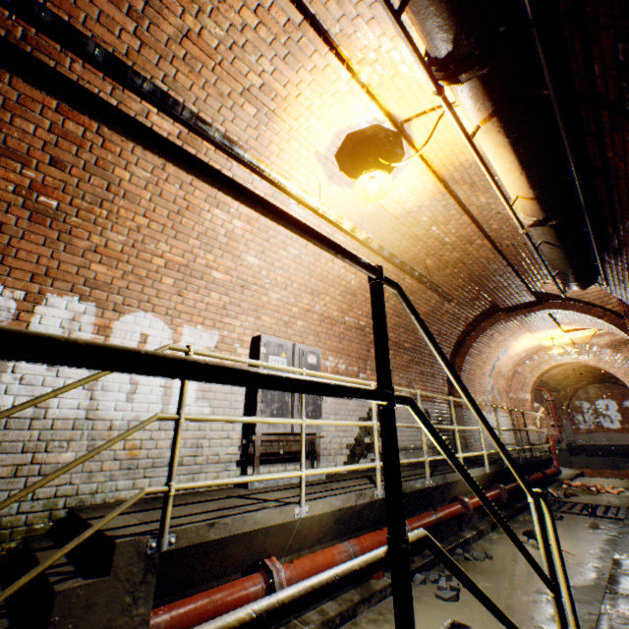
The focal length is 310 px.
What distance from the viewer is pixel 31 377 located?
9.27 ft

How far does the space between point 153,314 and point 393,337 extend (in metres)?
5.08

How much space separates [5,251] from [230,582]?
3.41 meters

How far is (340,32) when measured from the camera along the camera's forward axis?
2725 millimetres

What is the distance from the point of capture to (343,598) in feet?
9.82

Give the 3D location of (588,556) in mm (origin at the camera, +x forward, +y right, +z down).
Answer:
(4320, 3760, 3328)

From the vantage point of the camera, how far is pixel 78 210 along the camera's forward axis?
10.4 ft

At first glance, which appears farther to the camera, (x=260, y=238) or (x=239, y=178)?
(x=260, y=238)

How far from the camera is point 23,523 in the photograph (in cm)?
258

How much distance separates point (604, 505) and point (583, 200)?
8.16 metres

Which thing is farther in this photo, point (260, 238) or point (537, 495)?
point (260, 238)

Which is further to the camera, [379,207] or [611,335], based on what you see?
[611,335]

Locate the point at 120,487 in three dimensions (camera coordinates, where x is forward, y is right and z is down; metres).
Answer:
(3.09, -1.91, 1.71)

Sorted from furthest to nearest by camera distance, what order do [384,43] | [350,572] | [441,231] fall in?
[441,231], [384,43], [350,572]

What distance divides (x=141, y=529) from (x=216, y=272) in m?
2.90

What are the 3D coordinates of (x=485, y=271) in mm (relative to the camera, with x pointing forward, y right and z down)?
(6551, 3552, -890)

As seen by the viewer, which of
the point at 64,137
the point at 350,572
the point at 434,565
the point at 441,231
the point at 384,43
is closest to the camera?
the point at 350,572

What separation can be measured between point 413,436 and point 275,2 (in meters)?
7.51

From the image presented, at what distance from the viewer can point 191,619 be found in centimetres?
205

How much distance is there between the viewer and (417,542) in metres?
1.03

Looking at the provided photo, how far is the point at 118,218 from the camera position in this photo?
340 cm

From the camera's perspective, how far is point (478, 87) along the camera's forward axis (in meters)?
1.95

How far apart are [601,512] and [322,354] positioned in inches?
277
